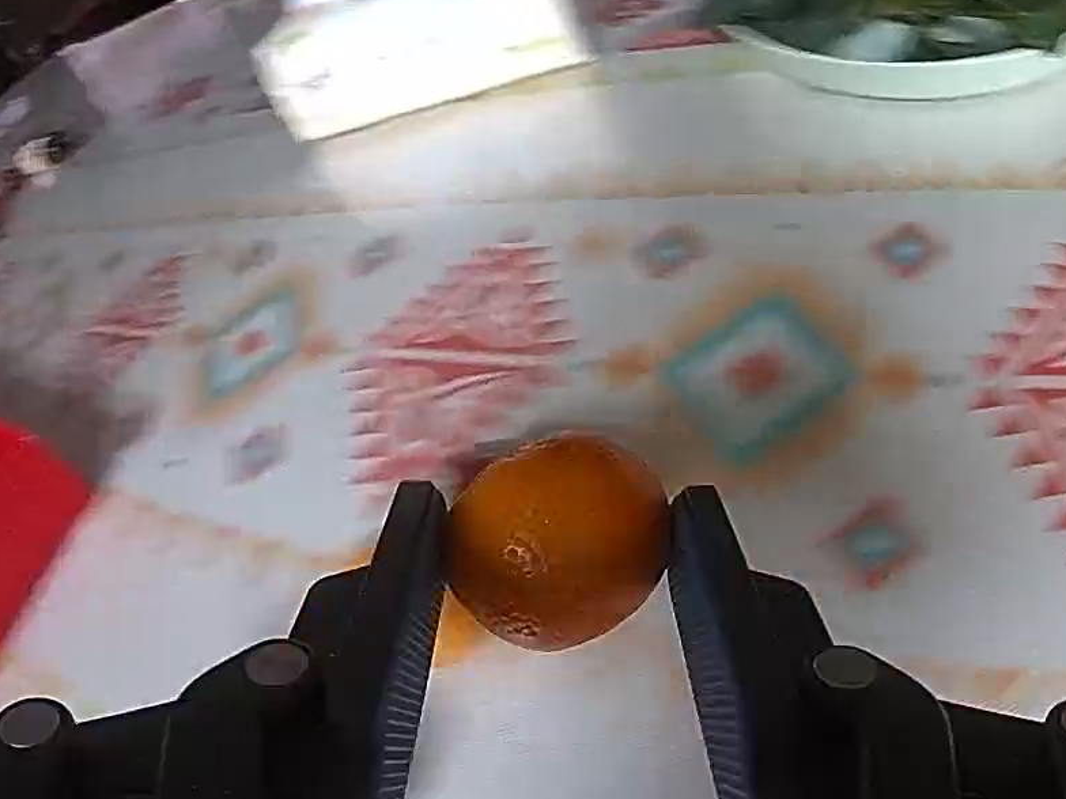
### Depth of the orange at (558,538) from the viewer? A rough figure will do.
11 cm

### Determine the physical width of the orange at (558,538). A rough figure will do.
3 cm

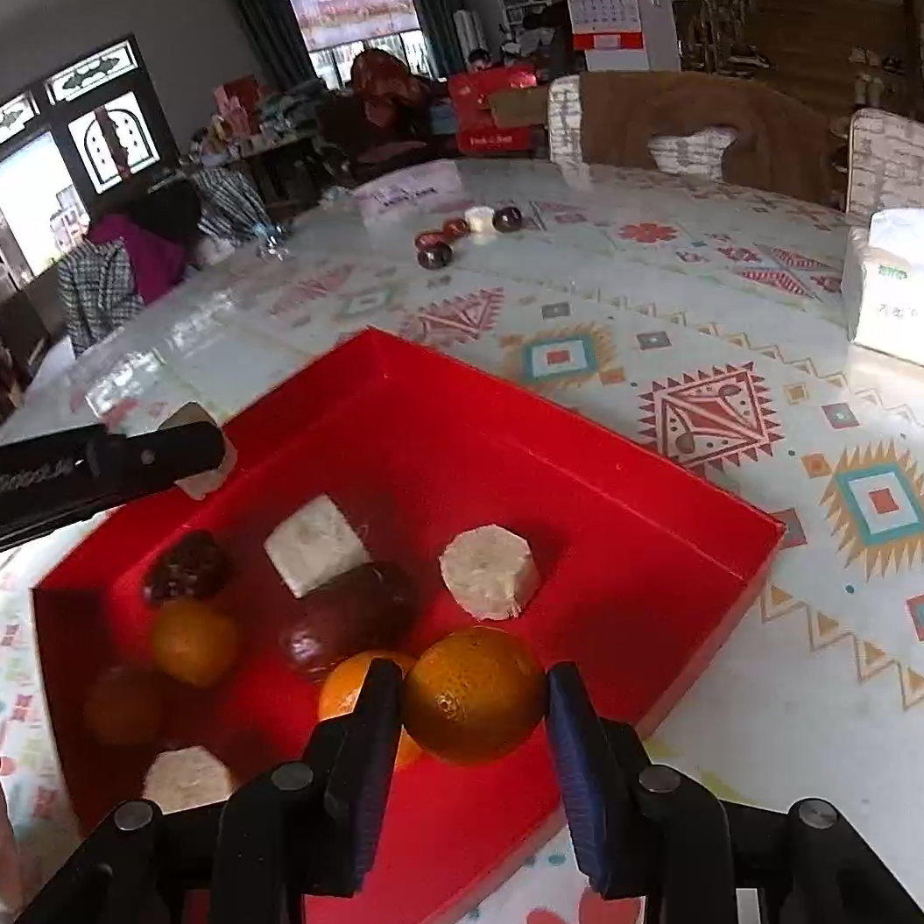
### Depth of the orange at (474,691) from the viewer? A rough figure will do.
11 cm

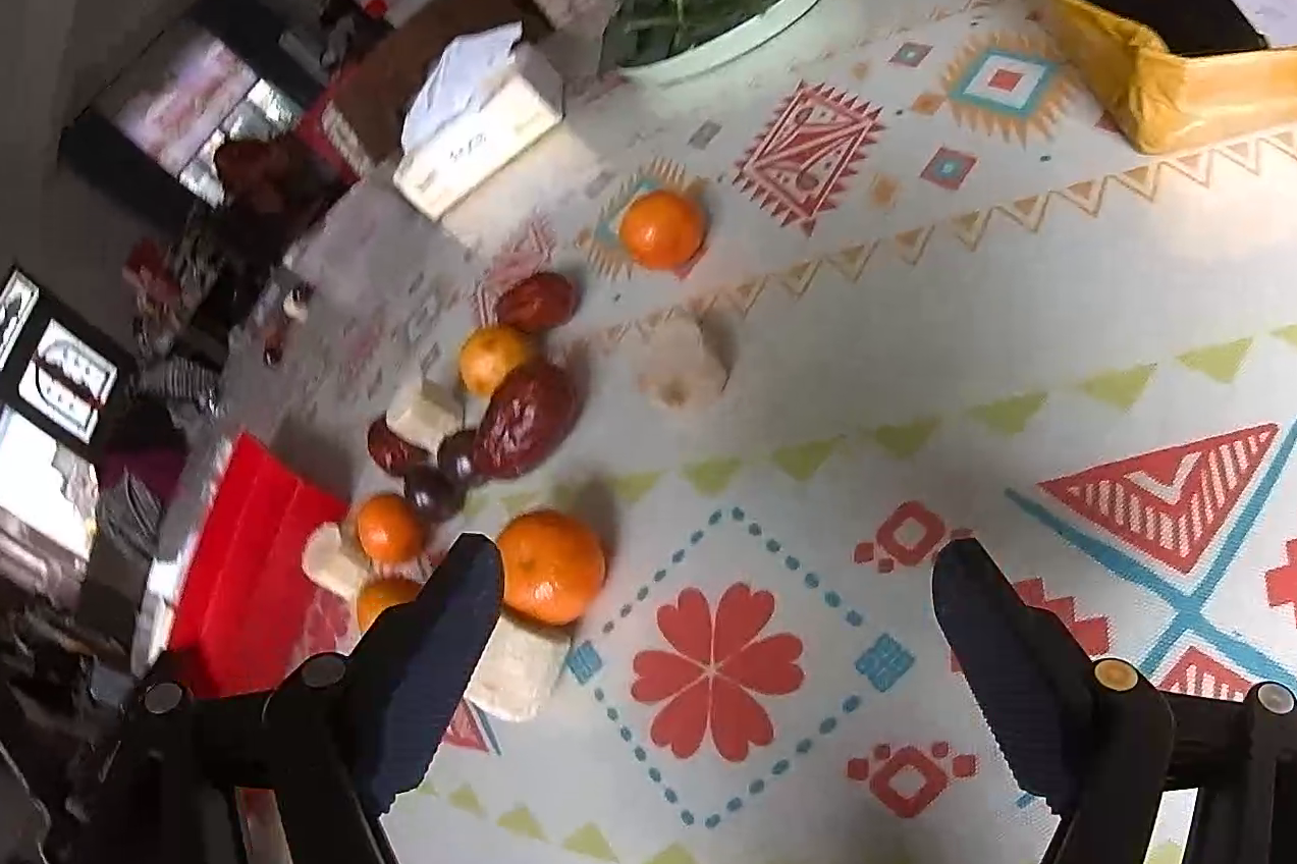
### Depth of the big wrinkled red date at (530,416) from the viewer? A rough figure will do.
22 cm

